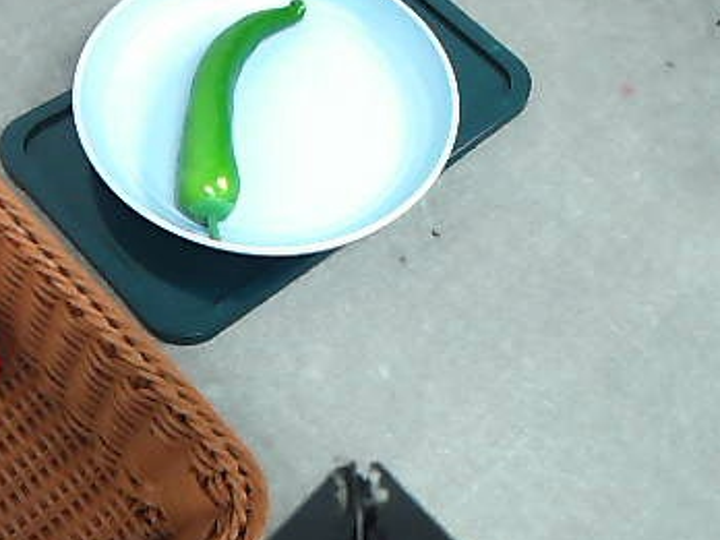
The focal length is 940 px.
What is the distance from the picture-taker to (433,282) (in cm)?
48.0

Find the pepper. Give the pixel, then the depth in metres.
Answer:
(212, 112), 0.481 metres

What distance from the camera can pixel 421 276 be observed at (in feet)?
1.58

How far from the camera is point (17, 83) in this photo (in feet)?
1.71

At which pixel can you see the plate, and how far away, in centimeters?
(367, 170), 50.4 centimeters

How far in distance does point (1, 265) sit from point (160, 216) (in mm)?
78

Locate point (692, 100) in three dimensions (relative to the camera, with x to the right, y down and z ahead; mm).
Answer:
(196, -100, 560)

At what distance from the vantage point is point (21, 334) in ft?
1.37

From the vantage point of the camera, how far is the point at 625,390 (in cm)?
45.8

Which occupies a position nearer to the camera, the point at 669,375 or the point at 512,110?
the point at 669,375

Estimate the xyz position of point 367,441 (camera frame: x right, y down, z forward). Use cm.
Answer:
(0.3, 8.0, 43.3)

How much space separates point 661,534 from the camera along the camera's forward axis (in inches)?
16.67

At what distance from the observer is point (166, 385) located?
368 millimetres

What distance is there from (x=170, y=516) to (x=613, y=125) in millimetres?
332

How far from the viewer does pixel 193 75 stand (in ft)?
1.70

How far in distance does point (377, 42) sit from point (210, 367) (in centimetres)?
21.6

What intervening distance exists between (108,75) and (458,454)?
26.6 centimetres

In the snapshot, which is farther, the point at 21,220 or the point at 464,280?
the point at 464,280

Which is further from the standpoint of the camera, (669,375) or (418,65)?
(418,65)
